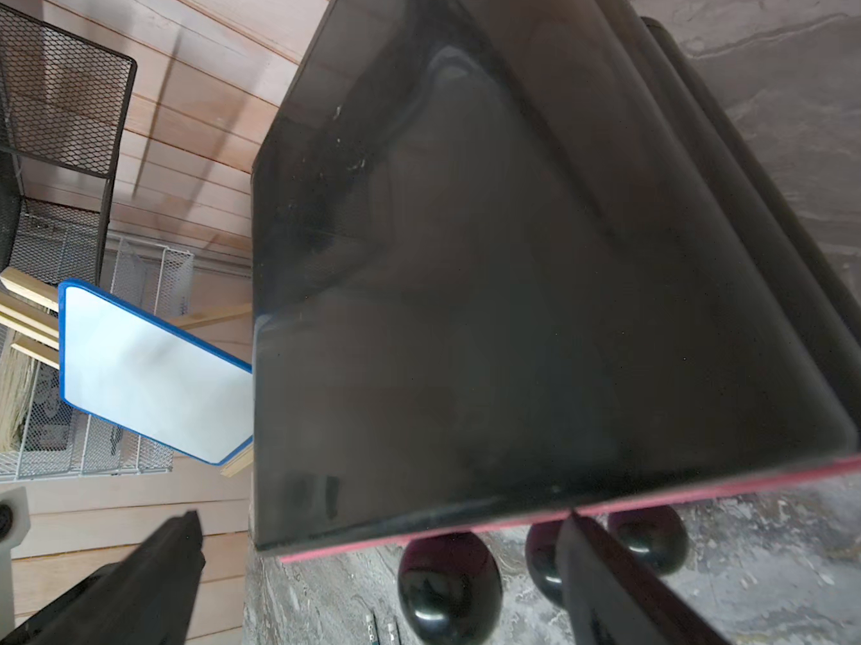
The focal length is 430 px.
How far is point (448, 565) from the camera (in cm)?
12.4
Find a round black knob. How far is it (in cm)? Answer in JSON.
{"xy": [448, 567], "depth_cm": 12.4}
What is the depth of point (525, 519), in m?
0.089
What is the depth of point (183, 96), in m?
0.470
